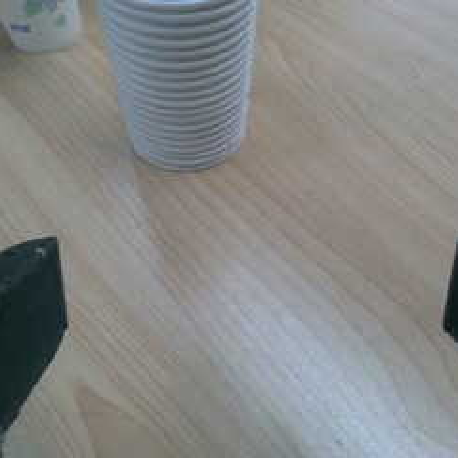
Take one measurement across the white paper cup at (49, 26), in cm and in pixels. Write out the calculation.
Physical size ~ 5.1 cm
Edge pixels: (4, 26), (81, 26)
Size in pixels = 81 - 4 = 77 px
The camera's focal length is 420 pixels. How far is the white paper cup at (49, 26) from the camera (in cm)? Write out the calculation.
Depth = focal length * physical size / size in pixels = 420 * 5.1 / 77 = 27.8 cm
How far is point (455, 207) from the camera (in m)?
0.223
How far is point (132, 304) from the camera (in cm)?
19.4
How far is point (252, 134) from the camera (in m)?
0.253
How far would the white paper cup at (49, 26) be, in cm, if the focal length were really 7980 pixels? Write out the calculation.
Depth = focal length * physical size / size in pixels = 7980 * 5.1 / 77 = 528.5 cm
